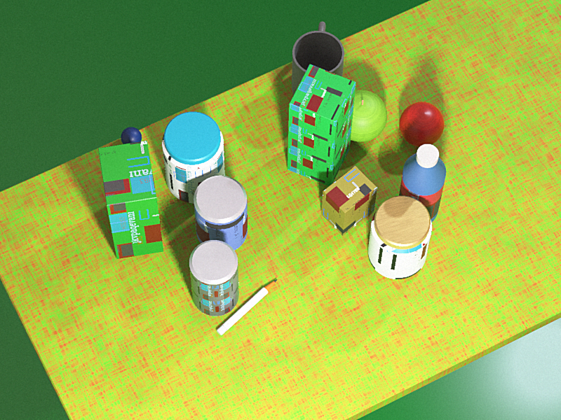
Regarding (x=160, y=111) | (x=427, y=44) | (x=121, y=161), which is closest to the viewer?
(x=121, y=161)

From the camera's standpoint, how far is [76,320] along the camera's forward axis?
238.7cm

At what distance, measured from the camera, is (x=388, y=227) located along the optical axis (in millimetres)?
2329

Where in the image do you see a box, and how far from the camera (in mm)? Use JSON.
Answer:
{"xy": [348, 200], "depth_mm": 2386}

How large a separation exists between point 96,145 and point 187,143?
3.991ft

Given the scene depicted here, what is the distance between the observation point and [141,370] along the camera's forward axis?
92.74 inches

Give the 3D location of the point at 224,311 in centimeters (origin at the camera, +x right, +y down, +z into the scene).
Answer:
(-7.9, 14.2, 237.7)

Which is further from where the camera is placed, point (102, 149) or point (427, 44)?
point (427, 44)

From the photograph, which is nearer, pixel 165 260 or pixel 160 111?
pixel 165 260

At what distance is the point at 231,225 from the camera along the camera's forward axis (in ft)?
7.725

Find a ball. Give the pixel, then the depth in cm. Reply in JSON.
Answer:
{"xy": [421, 124], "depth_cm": 245.8}

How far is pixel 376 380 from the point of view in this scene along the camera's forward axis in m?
2.352

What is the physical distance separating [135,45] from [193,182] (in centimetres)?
130.9

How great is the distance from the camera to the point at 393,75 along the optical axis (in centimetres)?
256.6

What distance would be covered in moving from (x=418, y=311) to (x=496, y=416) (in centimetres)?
96.2

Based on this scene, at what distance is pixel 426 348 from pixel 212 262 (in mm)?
330

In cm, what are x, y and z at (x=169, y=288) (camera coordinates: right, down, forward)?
(-15.8, 11.2, 241.0)

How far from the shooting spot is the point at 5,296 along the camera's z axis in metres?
3.399

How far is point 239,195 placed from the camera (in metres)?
2.353
